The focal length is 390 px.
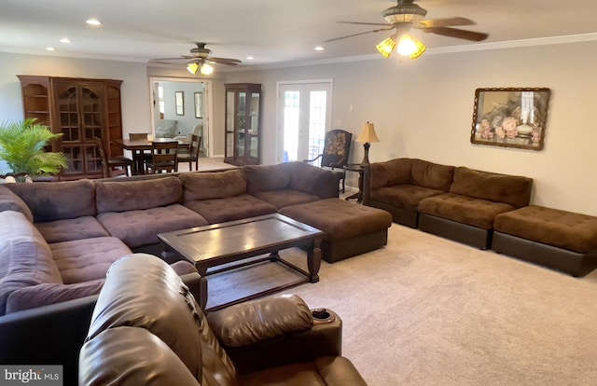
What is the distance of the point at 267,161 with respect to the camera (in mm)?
9062

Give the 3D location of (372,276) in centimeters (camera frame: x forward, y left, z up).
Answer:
(367, -69, -78)

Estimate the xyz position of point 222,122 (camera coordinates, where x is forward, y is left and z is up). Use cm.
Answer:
(1041, 201, 186)

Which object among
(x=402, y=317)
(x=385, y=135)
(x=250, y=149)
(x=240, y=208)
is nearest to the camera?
(x=402, y=317)

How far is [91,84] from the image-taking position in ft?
23.9

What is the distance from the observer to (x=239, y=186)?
4750mm

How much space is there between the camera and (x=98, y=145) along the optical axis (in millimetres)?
7273

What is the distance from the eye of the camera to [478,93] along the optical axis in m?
5.15

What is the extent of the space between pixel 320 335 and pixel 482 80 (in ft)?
15.1

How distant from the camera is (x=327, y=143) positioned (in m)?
7.11

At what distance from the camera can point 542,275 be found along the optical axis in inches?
149

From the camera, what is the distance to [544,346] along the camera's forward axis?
2.65 meters

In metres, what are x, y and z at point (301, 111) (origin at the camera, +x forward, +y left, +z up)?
(7.98, -0.07, 1.65)

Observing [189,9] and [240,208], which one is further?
[240,208]

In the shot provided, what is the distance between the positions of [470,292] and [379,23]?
2501 mm

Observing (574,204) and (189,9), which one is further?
(574,204)

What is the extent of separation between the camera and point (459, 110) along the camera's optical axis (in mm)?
5406

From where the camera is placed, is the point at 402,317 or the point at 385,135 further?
the point at 385,135

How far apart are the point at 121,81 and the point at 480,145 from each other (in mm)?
6556

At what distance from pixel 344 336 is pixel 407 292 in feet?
3.03

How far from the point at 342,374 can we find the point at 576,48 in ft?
15.0

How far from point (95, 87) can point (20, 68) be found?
122 cm

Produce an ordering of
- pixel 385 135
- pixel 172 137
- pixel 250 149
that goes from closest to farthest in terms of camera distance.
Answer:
1. pixel 385 135
2. pixel 250 149
3. pixel 172 137
